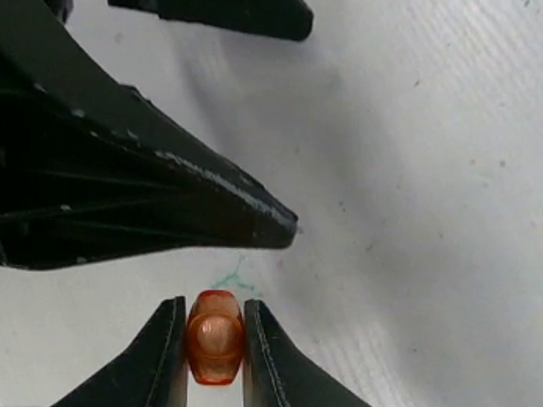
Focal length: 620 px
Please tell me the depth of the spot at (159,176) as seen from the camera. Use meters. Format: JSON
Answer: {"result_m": 0.146}
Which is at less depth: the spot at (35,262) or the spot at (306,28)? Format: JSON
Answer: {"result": "spot at (35,262)"}
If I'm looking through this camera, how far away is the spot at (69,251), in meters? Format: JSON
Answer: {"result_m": 0.163}
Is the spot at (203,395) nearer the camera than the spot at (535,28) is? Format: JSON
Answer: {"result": false}
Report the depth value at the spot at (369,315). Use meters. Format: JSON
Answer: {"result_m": 0.242}
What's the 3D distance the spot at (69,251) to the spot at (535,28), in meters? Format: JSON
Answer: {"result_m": 0.181}
